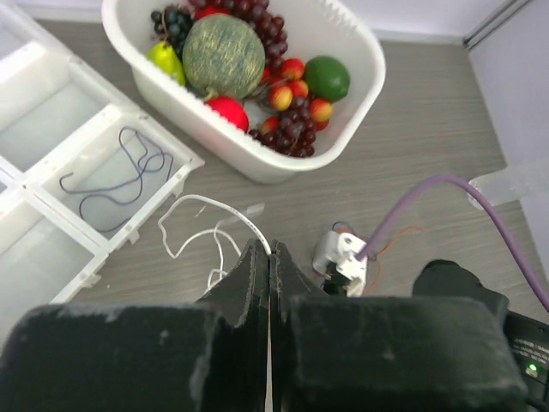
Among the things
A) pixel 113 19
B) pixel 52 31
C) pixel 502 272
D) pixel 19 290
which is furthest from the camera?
pixel 502 272

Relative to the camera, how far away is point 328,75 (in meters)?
0.524

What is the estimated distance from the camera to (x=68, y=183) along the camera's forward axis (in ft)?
1.404

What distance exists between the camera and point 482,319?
0.111 feet

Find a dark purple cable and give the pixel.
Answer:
(140, 177)

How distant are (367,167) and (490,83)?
453 mm

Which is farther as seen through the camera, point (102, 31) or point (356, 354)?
point (102, 31)

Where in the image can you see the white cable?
[199, 230]

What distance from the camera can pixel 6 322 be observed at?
397mm

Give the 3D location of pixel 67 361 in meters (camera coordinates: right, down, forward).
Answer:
(-0.019, 0.014, 0.031)

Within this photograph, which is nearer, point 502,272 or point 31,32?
point 31,32

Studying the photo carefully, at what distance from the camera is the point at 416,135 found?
0.676 meters

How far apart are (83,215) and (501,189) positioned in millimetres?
692

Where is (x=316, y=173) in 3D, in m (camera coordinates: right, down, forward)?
(0.072, -0.059, 0.582)

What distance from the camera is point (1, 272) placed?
16.04 inches

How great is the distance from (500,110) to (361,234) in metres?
0.514

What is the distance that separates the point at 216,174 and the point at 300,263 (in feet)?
0.631

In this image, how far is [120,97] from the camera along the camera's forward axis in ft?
1.547

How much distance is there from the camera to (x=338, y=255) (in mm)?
306
